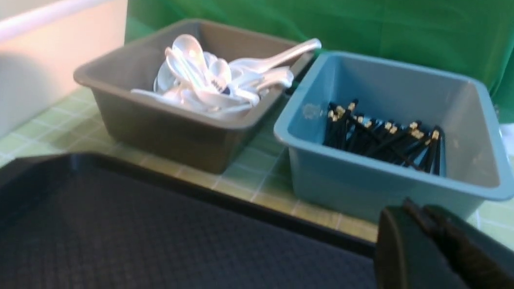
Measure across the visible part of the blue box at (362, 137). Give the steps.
True span ~ 20.7 cm
Endpoints: (277, 121), (509, 165)
Span in the image = sqrt((509 - 277)**2 + (165 - 121)**2) = 236 px
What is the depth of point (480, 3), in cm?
49.0
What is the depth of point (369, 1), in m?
0.548
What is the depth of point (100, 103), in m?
0.482
